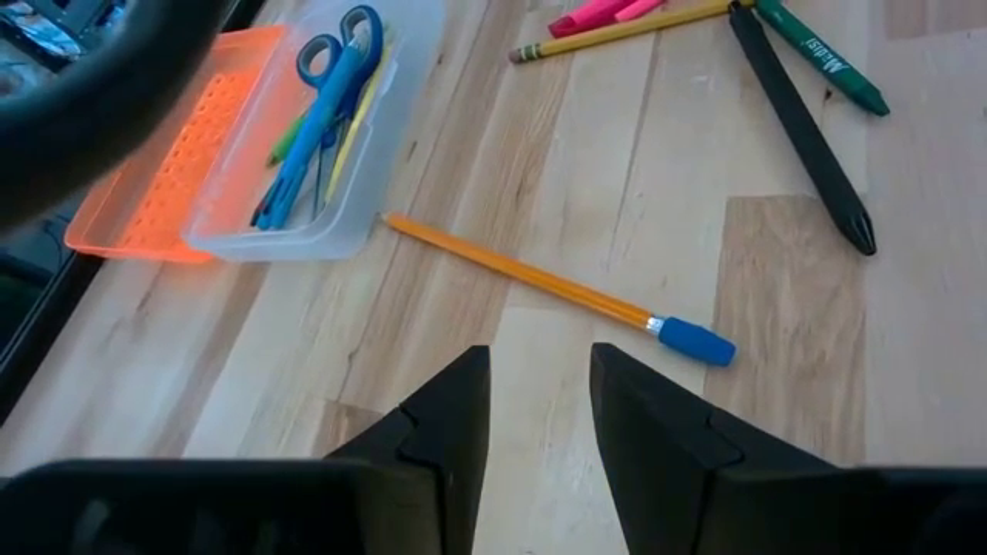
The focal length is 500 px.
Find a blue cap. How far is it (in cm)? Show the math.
Pixel: (697, 341)
Endpoints: (661, 329), (733, 355)
Span in the image = sqrt((733 - 661)^2 + (355 - 329)^2) = 77 px
Actual span: about 2.5 cm
Distance = focal length * actual span / span in the image = 500 * 2.5 / 77 = 16.2 cm
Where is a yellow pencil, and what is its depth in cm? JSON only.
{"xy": [617, 33], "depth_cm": 27.0}
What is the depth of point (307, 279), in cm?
29.7
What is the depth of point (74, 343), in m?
0.389
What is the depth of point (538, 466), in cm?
18.8
